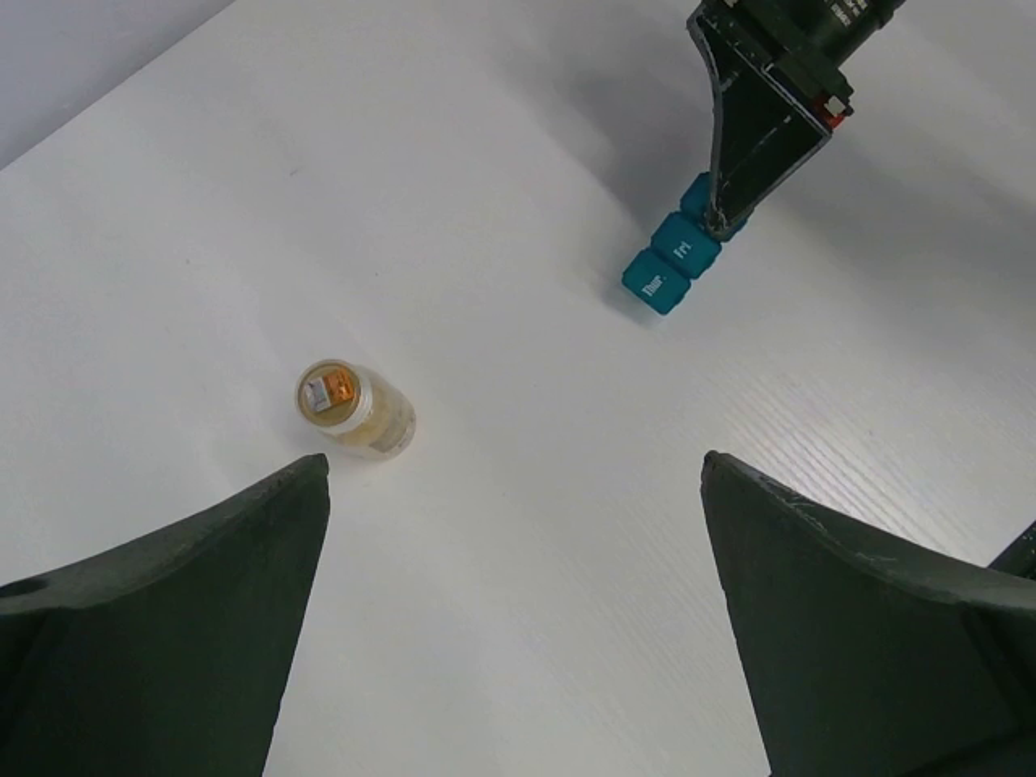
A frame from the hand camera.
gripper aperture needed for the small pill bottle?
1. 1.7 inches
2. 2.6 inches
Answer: 1.
